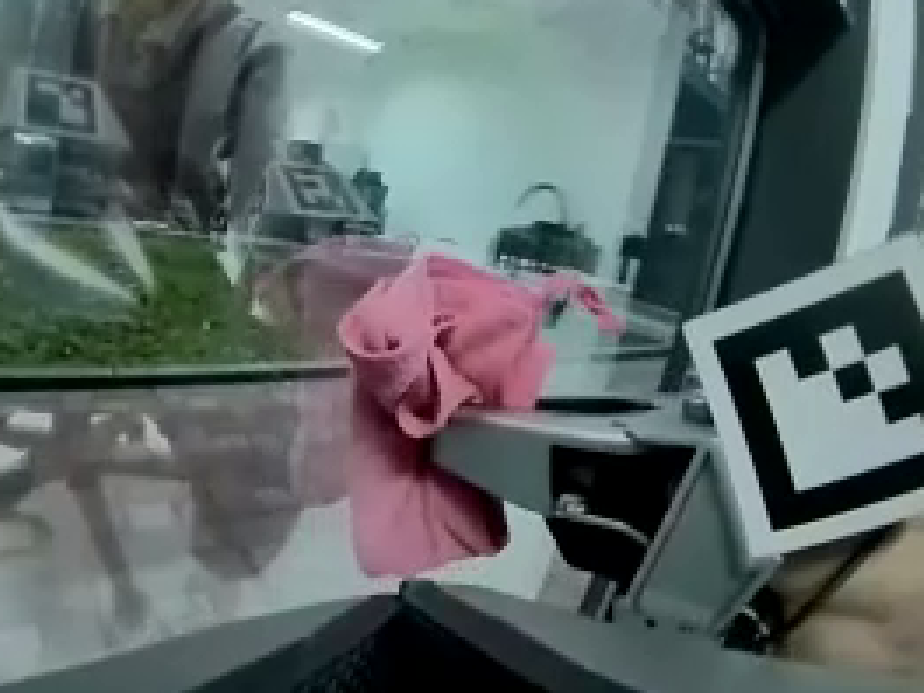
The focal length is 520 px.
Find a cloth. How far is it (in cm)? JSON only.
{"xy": [439, 379], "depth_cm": 19.6}
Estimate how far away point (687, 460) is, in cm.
13.3
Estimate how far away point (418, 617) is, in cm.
9.3
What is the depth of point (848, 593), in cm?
11.7
